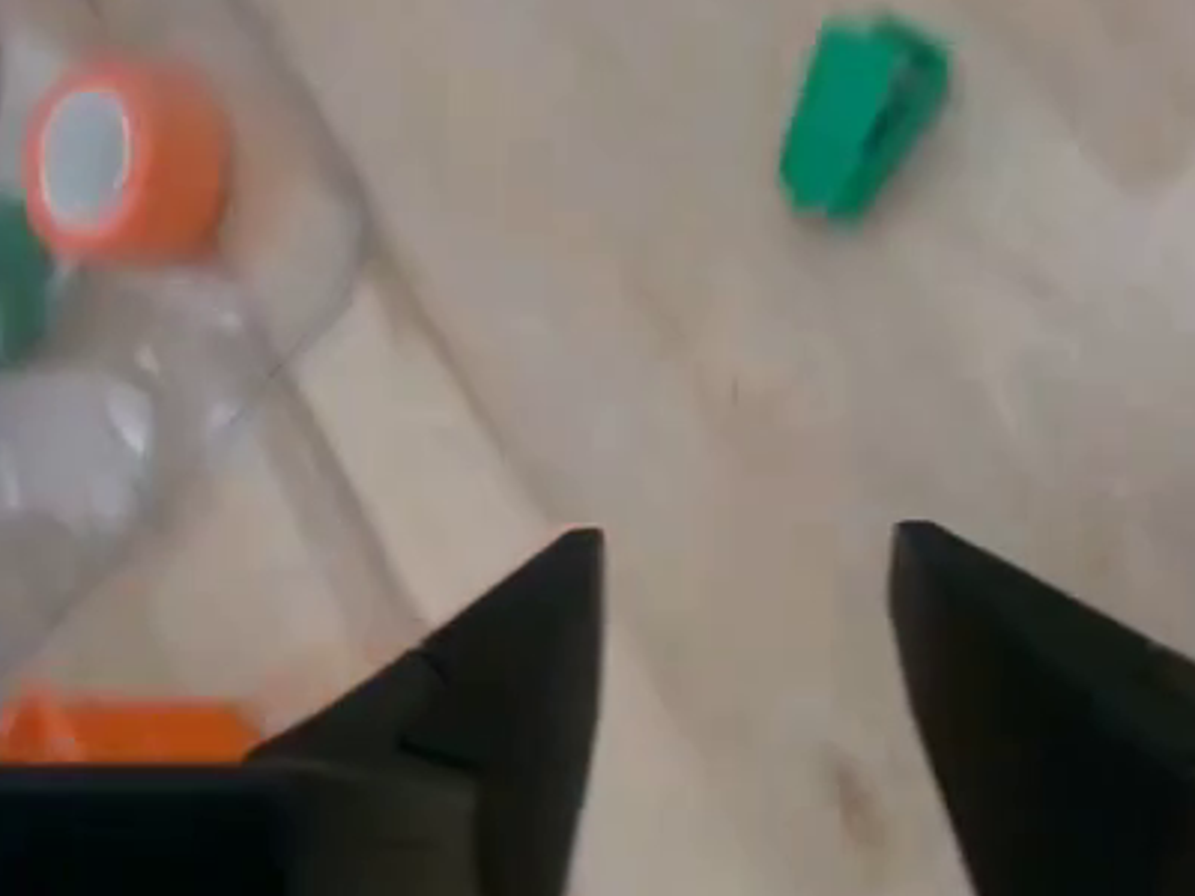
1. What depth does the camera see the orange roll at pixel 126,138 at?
27.5 cm
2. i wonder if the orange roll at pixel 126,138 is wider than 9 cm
no
